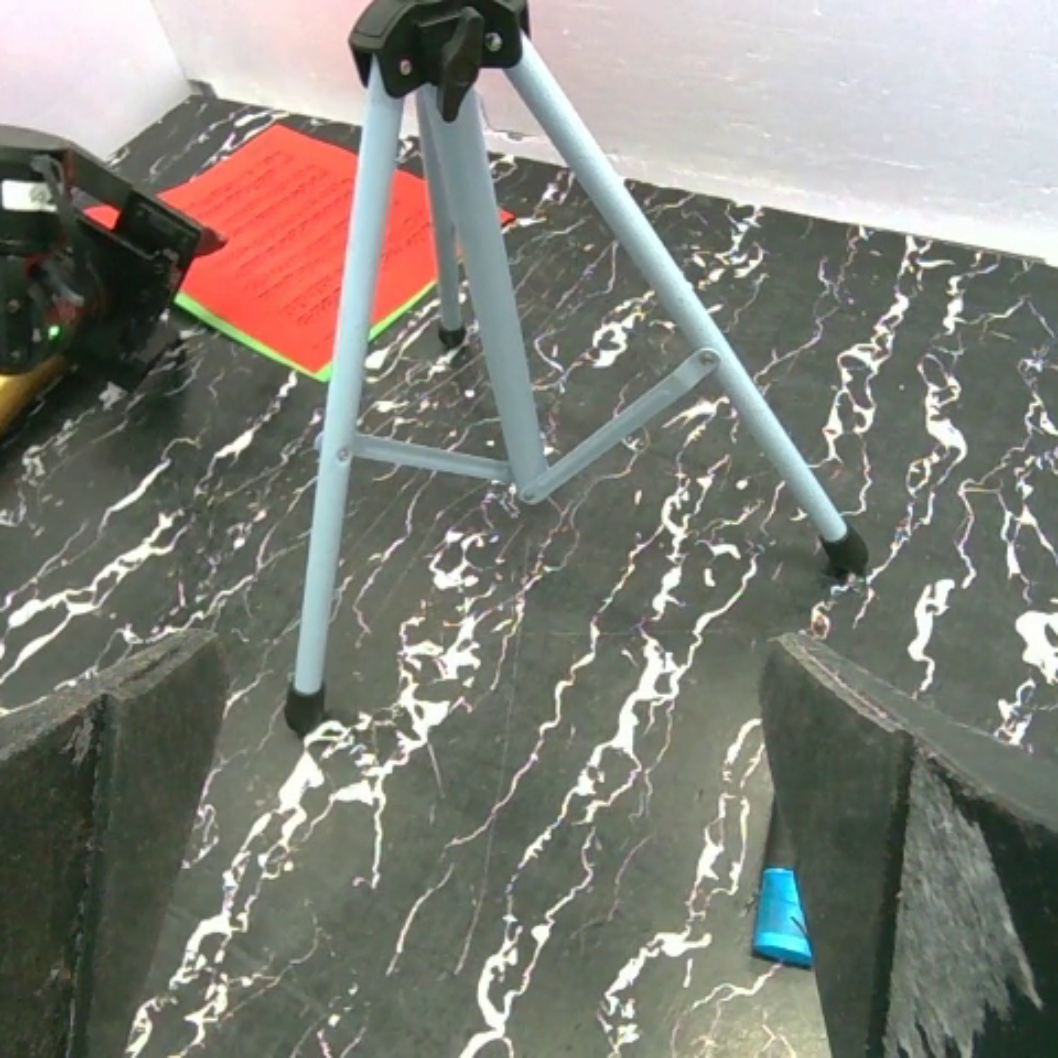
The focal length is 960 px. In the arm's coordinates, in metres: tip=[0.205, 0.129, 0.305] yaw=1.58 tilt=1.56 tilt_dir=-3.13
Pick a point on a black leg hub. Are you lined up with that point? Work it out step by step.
Black leg hub: at (441, 65)
Where the gripper would land if it went straight down: (631, 1052)
Error right in the picture ≈ -0.023 m
Error up in the picture ≈ 0.242 m
Picture right, in the arm's axes = (cos(yaw), sin(yaw)) = (cos(1.58), sin(1.58)) = (-0.009, 1.000)
Picture up, in the arm's axes = (-sin(yaw), cos(yaw)) = (-1.000, -0.009)
Move = error right * picture right + error up * picture up = -0.023 * (-0.009, 1.000) + 0.242 * (-1.000, -0.009) = (-0.242, -0.025) m
New position = tip + move = (0.205, 0.129) + (-0.242, -0.025) = (-0.037, 0.104) m
Distance to move = sqrt((-0.242)^2 + (-0.025)^2) = 0.243 m
Lined up (within 0.02 m)? 0.243 >= 0.02, so no
